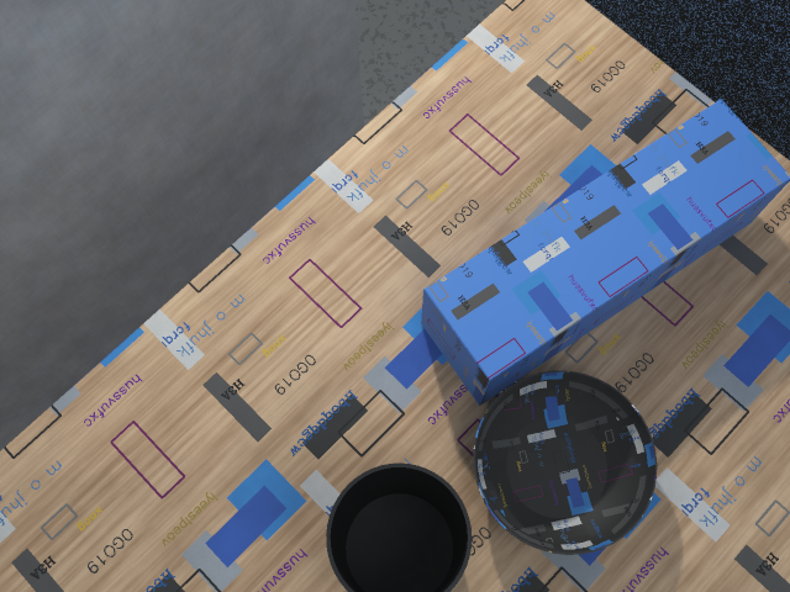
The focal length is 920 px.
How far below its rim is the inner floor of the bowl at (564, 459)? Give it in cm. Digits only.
3

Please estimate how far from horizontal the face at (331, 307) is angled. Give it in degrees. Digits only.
0

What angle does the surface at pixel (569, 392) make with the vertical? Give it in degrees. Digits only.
42

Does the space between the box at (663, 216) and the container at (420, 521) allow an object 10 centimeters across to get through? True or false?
false

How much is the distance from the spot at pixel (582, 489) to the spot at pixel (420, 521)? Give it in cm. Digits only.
11

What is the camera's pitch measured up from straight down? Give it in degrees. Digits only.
18

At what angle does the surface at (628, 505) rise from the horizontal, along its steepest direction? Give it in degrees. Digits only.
52

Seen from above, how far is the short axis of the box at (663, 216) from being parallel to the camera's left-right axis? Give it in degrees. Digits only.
57

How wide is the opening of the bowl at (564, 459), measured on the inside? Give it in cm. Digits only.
12

